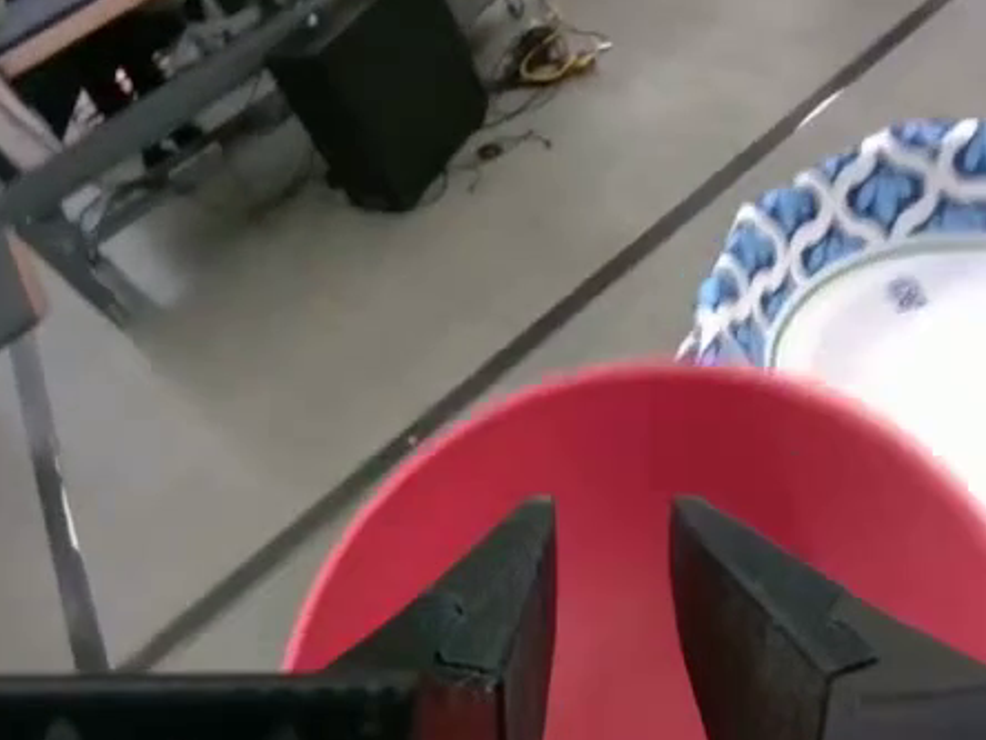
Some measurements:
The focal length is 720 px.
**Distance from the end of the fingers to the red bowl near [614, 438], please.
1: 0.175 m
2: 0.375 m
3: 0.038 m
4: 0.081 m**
4: 0.081 m

